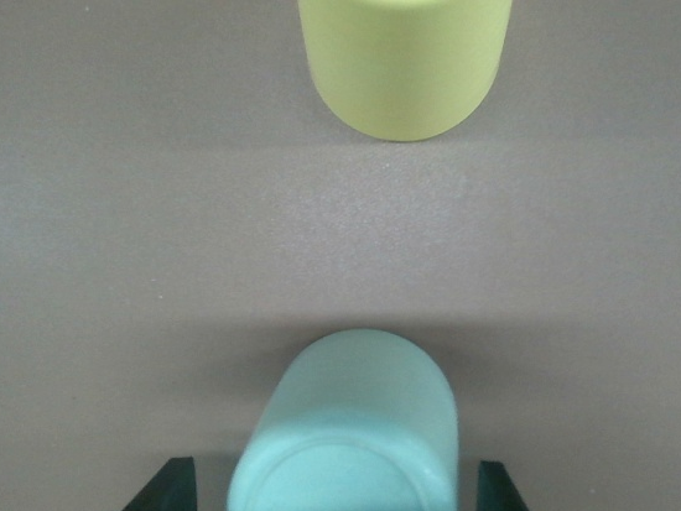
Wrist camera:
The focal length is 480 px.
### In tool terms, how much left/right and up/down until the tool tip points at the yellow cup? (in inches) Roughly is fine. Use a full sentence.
Centering the claw on the yellow cup means moving it 1 inch right and 5 inches up.

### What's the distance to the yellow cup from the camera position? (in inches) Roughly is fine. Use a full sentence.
The distance between the lens and the yellow cup is 5 inches.

